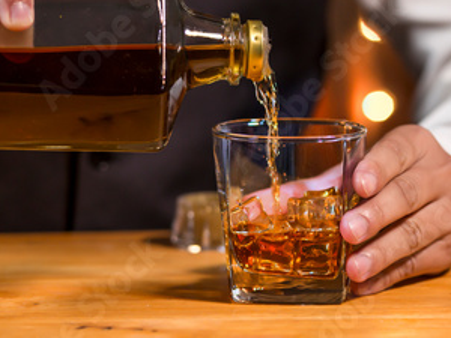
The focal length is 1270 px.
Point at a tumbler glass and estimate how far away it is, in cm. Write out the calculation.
Pixel: (286, 208)
Endpoints: (284, 302), (289, 119)
Span in pixels = sqrt((289 - 284)**2 + (302 - 119)**2) = 183 px
Physical span ~ 9.4 cm
Distance from the camera = focal length * physical span / span in pixels = 1270 * 9.4 / 183 = 65.2 cm
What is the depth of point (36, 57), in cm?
64.8
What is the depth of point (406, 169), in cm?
71.1
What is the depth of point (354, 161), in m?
0.662
